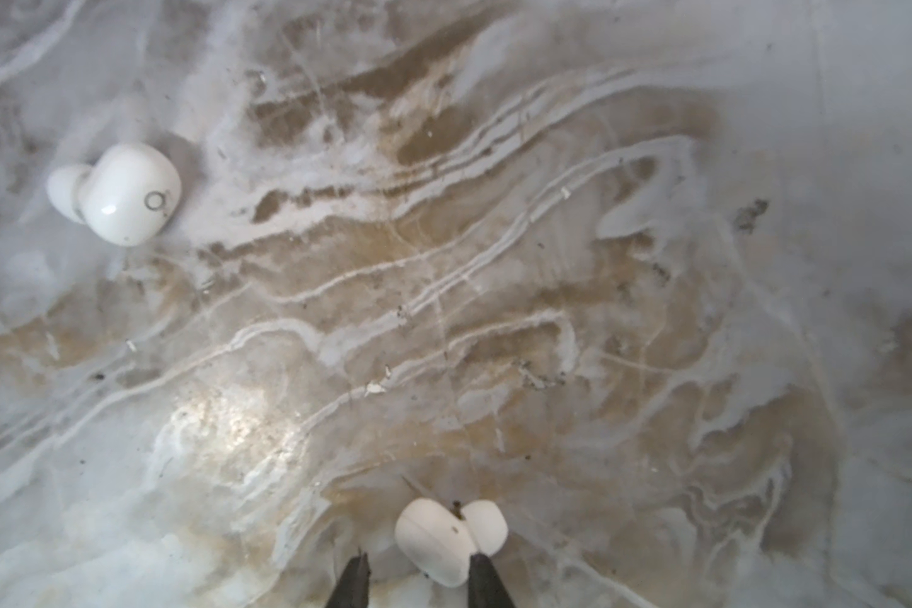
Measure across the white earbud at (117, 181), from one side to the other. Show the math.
True size ≈ 2.0 cm
Edges: (91, 228), (140, 143)
Size in pixels = √((140 - 91)² + (228 - 143)²) = 98 px
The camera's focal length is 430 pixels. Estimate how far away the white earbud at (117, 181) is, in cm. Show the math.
Distance = focal length × true size / size in pixels = 430 × 2.0 / 98 = 8.8 cm
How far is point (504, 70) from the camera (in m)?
0.101
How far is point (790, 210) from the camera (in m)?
0.106
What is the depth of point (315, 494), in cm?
11.2
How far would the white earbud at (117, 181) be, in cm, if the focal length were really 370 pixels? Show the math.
Distance = focal length × true size / size in pixels = 370 × 2.0 / 98 = 7.6 cm
